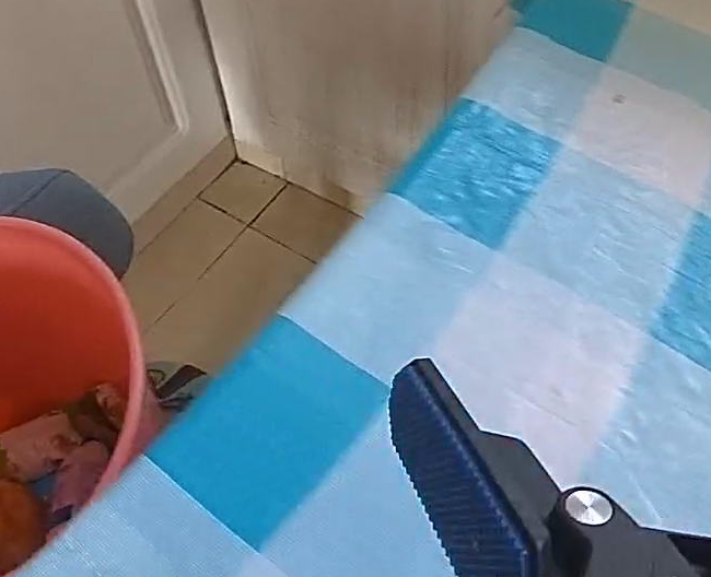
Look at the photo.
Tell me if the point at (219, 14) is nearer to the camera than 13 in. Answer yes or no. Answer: No
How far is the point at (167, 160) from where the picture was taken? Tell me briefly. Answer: About 33.0 in from the camera.
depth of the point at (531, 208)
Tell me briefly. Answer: I'd say 8.7 in.
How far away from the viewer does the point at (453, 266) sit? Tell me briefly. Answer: 8.2 in or so.
